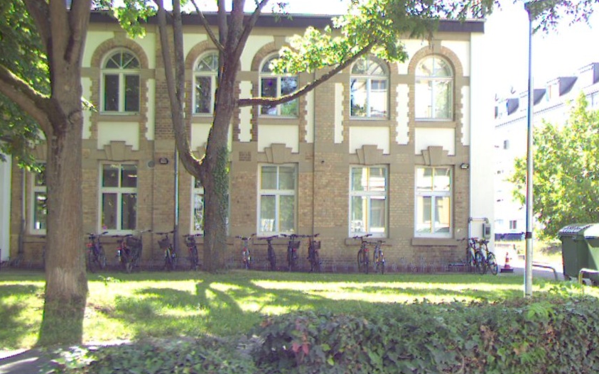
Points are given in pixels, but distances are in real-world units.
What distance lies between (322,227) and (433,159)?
4.13 m

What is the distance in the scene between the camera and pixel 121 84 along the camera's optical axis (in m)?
26.6

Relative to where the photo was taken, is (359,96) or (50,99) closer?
(50,99)

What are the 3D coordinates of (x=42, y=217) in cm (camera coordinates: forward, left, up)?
(912, 334, -39)

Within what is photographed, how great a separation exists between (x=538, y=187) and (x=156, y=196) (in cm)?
2277

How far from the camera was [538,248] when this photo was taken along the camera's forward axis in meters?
35.1

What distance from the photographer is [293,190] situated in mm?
22362

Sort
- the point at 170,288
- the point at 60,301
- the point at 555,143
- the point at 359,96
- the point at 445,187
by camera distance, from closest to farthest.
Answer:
1. the point at 60,301
2. the point at 170,288
3. the point at 445,187
4. the point at 359,96
5. the point at 555,143

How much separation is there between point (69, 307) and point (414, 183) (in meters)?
15.8

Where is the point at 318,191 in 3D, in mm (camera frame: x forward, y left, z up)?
(22034, -610, -146)

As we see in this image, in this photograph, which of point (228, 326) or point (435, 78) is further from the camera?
point (435, 78)

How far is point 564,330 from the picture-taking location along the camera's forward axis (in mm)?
4658

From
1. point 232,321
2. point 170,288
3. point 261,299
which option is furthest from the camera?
point 170,288

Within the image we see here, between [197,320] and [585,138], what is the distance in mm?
32682

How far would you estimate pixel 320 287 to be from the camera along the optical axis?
40.5 feet

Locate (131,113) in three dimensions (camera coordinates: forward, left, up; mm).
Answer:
(21999, 5241, 2213)

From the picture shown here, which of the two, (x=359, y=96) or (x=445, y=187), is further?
(x=359, y=96)

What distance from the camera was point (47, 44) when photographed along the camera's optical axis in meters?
8.96

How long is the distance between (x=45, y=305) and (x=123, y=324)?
4.99 feet

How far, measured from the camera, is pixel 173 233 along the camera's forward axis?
21.7m

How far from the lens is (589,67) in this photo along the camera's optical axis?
6114cm

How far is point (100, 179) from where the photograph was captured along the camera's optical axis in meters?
25.0

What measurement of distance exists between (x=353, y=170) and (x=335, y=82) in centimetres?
281
